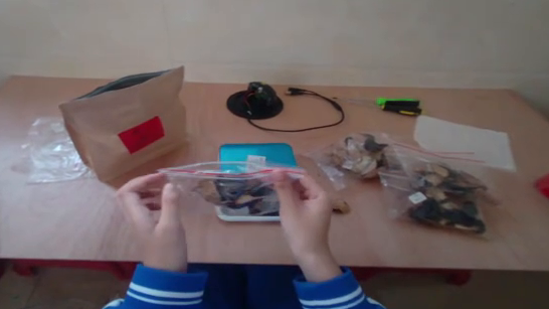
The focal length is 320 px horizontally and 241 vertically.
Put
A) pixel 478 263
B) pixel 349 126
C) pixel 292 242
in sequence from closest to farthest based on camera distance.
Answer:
pixel 292 242, pixel 478 263, pixel 349 126

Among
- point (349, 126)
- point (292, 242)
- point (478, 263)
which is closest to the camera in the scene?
point (292, 242)

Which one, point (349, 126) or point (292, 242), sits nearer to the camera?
point (292, 242)

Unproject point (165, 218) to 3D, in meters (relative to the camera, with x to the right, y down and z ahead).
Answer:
(-0.107, 0.082, 0.315)

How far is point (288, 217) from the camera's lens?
1.150ft

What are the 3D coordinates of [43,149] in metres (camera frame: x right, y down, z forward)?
(-0.410, -0.009, 0.531)

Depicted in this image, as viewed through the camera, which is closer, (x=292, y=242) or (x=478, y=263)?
(x=292, y=242)

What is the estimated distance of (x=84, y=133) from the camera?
1.308ft

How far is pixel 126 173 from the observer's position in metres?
0.514

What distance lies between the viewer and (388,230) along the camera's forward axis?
510 millimetres

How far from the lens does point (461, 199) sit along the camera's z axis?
1.712ft

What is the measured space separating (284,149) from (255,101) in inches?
6.92

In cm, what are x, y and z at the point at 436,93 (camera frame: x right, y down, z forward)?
(38.0, -19.7, 79.1)

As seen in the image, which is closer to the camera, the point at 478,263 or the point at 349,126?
the point at 478,263

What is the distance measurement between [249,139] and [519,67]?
65.4cm

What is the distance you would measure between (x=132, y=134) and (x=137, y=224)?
0.197 meters

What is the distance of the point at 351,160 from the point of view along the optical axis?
0.566m

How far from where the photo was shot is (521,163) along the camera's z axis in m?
0.652

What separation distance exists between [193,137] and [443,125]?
520mm

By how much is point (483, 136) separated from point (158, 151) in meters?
0.640

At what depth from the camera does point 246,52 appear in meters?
0.667

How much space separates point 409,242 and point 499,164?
302 mm

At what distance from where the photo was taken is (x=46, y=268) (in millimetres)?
938
